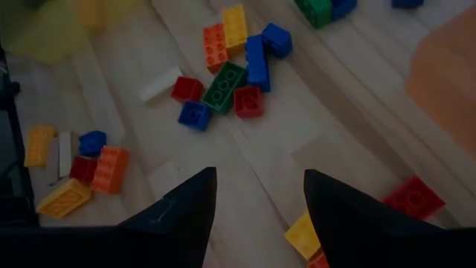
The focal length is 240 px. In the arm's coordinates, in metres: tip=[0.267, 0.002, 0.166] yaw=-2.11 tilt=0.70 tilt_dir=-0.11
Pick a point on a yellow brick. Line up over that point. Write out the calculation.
Yellow brick: pixel (301, 234)
Where the gripper would land: (302, 190)
Offset right in the picture ≈ -0.002 m
Offset up in the picture ≈ -0.044 m
Picture right, in the arm's axes = (cos(yaw), sin(yaw)) = (cos(-2.11), sin(-2.11)) = (-0.513, -0.858)
Picture up, in the arm's axes = (-sin(yaw), cos(yaw)) = (0.858, -0.513)
Move = offset right · picture right + offset up · picture up = -0.002 · (-0.513, -0.858) + (-0.044) · (0.858, -0.513) = (-0.037, 0.024) m
New position = tip + move = (0.267, 0.002) + (-0.037, 0.024) = (0.230, 0.026) m
Distance to move = √((-0.037)² + 0.024²) = 0.044 m
Lined up to begin with (within 0.02 m)? 0.044 ≥ 0.02, so no
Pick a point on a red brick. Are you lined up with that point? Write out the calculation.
Red brick: pixel (412, 197)
Where the gripper would land: (302, 190)
Offset right in the picture ≈ 0.101 m
Offset up in the picture ≈ -0.009 m
Picture right, in the arm's axes = (cos(yaw), sin(yaw)) = (cos(-2.11), sin(-2.11)) = (-0.513, -0.858)
Picture up, in the arm's axes = (-sin(yaw), cos(yaw)) = (0.858, -0.513)
Move = offset right · picture right + offset up · picture up = 0.101 · (-0.513, -0.858) + (-0.009) · (0.858, -0.513) = (-0.060, -0.082) m
New position = tip + move = (0.267, 0.002) + (-0.060, -0.082) = (0.207, -0.080) m
Distance to move = √((-0.060)² + (-0.082)²) = 0.102 m
Lined up (within 0.02 m)? 0.102 ≥ 0.02, so no
